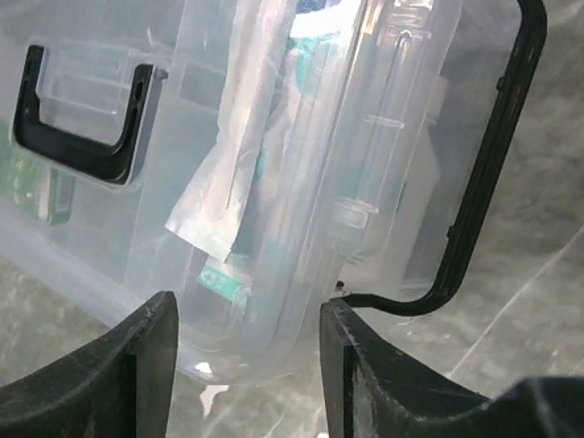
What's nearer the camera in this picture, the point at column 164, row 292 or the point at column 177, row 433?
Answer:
point at column 164, row 292
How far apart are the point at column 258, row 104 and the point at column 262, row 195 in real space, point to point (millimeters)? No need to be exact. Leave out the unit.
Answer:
25
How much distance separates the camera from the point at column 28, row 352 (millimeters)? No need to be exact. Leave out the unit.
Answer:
458
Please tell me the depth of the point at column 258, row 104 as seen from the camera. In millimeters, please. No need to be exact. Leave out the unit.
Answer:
143
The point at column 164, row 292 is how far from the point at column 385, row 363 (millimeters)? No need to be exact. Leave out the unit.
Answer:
76
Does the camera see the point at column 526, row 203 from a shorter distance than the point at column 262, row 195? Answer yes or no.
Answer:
no
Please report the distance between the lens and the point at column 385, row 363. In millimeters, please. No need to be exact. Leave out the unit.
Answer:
92
